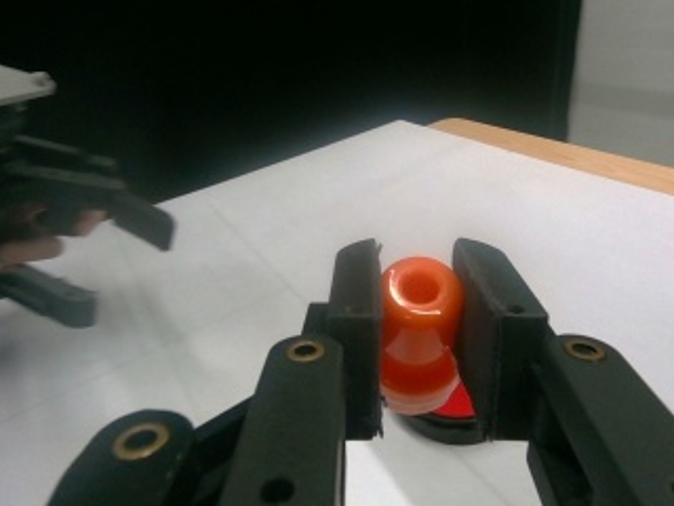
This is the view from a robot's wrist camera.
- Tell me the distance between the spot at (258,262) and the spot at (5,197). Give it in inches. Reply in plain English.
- It comes to 6.6 inches.
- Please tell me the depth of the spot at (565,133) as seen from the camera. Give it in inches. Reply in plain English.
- Somewhere near 64.4 inches.
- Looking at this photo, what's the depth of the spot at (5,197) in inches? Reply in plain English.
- Looks like 10.6 inches.
